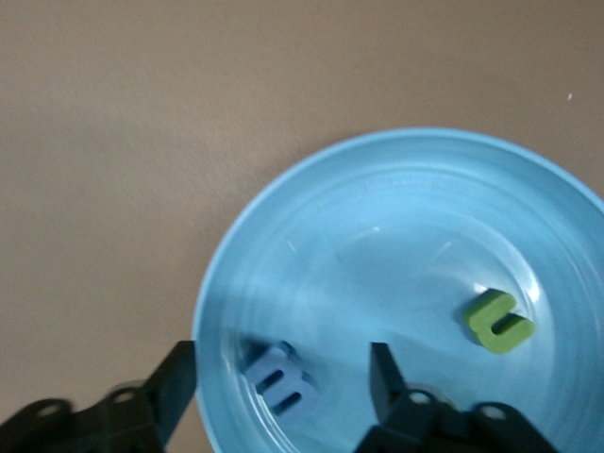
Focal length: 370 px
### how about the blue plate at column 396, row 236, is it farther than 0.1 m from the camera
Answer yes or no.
yes

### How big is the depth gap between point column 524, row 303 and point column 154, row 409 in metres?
0.054

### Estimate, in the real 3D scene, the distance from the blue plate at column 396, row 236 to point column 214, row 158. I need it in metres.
0.099

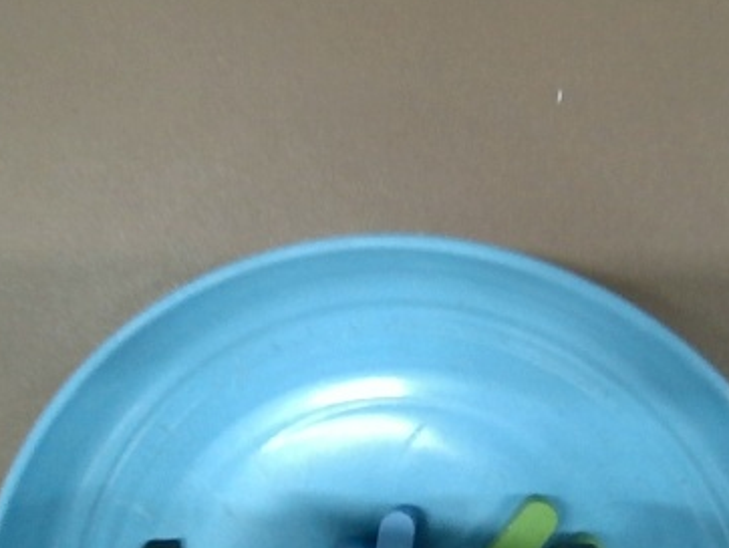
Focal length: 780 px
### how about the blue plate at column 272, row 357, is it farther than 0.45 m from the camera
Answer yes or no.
no

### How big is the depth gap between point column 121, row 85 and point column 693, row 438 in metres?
0.050

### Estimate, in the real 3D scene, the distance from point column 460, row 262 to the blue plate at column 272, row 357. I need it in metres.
0.052

